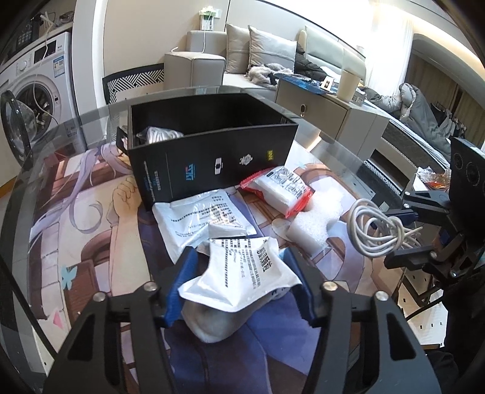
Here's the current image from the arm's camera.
Input: Imagine showing someone this image flipped left-to-right; which object would they see farther right, the flat white pouch at <200, 218> or the red-edged packet at <279, 191>?
1. the flat white pouch
2. the red-edged packet
Output: 1. the flat white pouch
Input: Spin the picture a full turn in its own plane. Which side of the flat white pouch at <200, 218> is the red-edged packet at <279, 191> on then, left or right?
1. right
2. left
Output: 1. right
Input: Viewing this photo on a small screen that starts at the top and scrolls down, which of the white printed sachet at <242, 277> or the red-edged packet at <279, 191> comes into view last?
1. the white printed sachet
2. the red-edged packet
Output: 1. the white printed sachet
